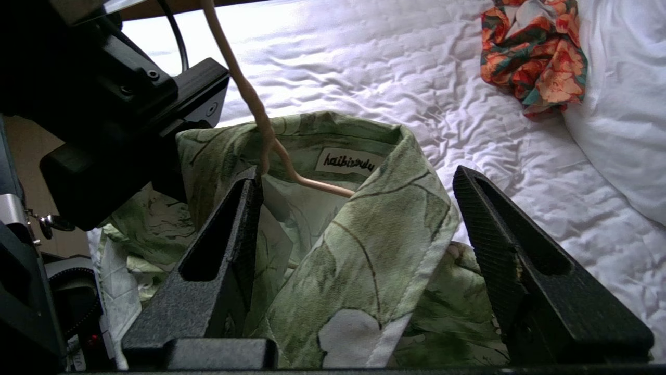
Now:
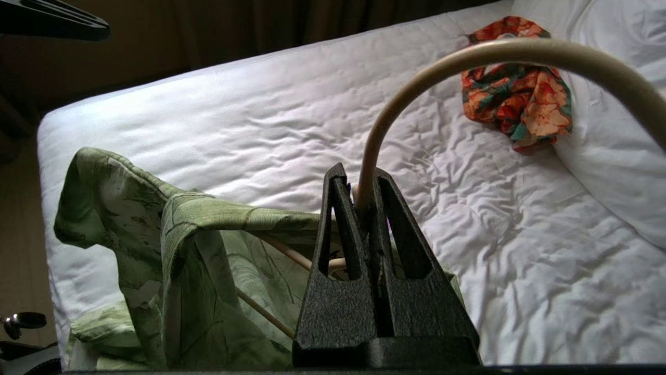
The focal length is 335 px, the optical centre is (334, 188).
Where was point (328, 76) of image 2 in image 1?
[351, 25]
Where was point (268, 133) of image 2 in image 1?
[289, 74]
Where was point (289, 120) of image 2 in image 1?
[310, 63]
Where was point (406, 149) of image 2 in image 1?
[420, 103]
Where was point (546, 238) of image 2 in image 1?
[542, 199]
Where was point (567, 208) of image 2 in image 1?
[567, 174]
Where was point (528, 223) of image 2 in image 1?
[528, 183]
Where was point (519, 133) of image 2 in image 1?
[531, 98]
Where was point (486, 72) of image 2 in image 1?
[507, 36]
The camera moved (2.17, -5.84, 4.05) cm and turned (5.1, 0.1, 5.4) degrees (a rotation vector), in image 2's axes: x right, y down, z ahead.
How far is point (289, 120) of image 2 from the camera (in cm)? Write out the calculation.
Same point in image 1: (310, 63)
Lens distortion: small
Corrected for the turn = (310, 63) rotated by (-5.1, -0.1, -5.4) degrees = (300, 99)
Parallax in y = 99 − 120 = -21 px
Pixels from centre = 99 − 188 = -89 px
Depth = (focal length × move down − pixels from centre × move ahead) / parallax = (335 × (-5.84) − (-89) × 4.05) / (-21) = (-1956.4 − (-360.45)) / (-21) = -1595.95 / (-21) = 76.0 cm
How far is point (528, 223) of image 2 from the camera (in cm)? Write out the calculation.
Same point in image 1: (528, 183)
Lens distortion: small
Corrected for the turn = (528, 183) rotated by (-5.1, -0.1, -5.4) degrees = (527, 195)
Parallax in y = 195 − 223 = -28 px
Pixels from centre = 195 − 188 = 7 px
Depth = (focal length × move down − pixels from centre × move ahead) / parallax = (335 × (-5.84) − 7 × 4.05) / (-28) = (-1956.4 − 28.35) / (-28) = -1984.75 / (-28) = 70.9 cm
